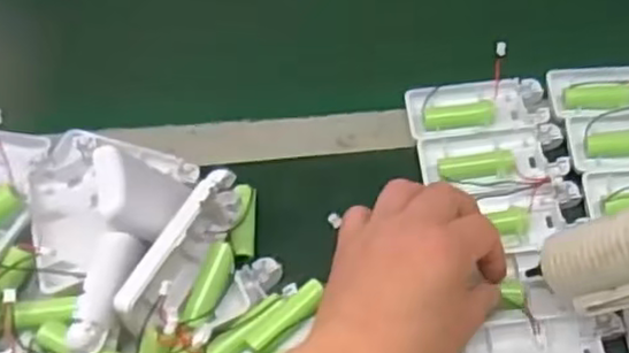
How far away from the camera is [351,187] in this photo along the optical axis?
0.51 meters

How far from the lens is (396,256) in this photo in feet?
1.22

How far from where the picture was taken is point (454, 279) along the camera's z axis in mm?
379

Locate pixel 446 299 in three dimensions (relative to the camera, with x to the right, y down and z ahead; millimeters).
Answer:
(65, 60, 374)

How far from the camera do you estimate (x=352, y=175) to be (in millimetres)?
507

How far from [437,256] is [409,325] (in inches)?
1.46

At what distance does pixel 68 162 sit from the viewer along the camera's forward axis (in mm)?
477

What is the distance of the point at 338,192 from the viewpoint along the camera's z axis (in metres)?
0.51

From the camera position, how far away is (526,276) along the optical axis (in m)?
0.44

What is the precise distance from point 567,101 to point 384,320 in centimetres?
24.8

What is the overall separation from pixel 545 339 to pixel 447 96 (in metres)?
0.19

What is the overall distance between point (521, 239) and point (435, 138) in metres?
0.09

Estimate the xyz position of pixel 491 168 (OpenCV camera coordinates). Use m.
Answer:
(0.115, -0.005, 0.490)

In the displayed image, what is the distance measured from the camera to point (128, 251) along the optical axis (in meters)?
0.42

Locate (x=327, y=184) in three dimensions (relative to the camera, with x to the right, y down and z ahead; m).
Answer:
(0.010, 0.005, 0.508)

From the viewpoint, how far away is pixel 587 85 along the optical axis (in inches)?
20.40
